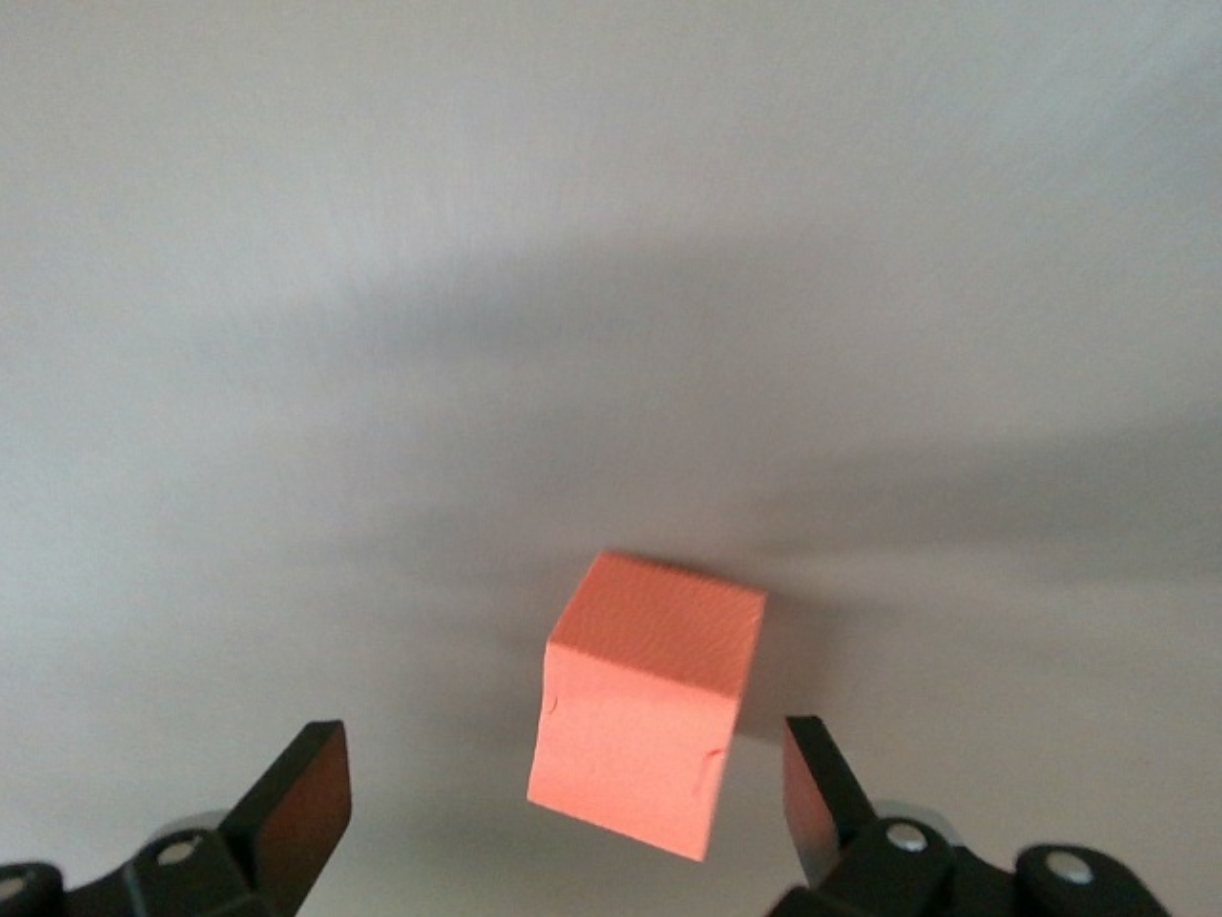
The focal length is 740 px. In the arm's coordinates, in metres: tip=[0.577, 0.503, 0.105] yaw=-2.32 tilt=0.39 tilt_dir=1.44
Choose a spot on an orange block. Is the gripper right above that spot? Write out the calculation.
Orange block: at (652, 648)
Going straight down, the gripper lands at: (631, 617)
Error right in the image ≈ 0.007 m
Error up in the image ≈ -0.006 m
Image right, in the arm's axes = (cos(yaw), sin(yaw)) = (cos(-2.32), sin(-2.32)) = (-0.681, -0.732)
Image up, in the arm's axes = (-sin(yaw), cos(yaw)) = (0.732, -0.681)
Move = error right × image right + error up × image up = 0.007 × (-0.681, -0.732) + (-0.006) × (0.732, -0.681) = (-0.009, -0.001) m
New position = tip + move = (0.577, 0.503) + (-0.009, -0.001) = (0.568, 0.502) m
Distance to move = √((-0.009)² + (-0.001)²) = 0.009 m
Lined up (within 0.02 m)? 0.009 < 0.02, so yes
